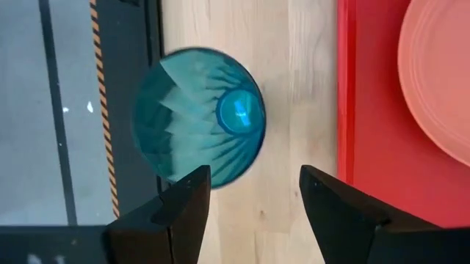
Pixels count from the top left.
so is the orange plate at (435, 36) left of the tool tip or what No
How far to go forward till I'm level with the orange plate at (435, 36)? 0.160 metres
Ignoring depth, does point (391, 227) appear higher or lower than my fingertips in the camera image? Lower
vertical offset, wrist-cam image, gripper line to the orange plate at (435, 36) 0.068 metres up
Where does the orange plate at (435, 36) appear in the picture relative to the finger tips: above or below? Above
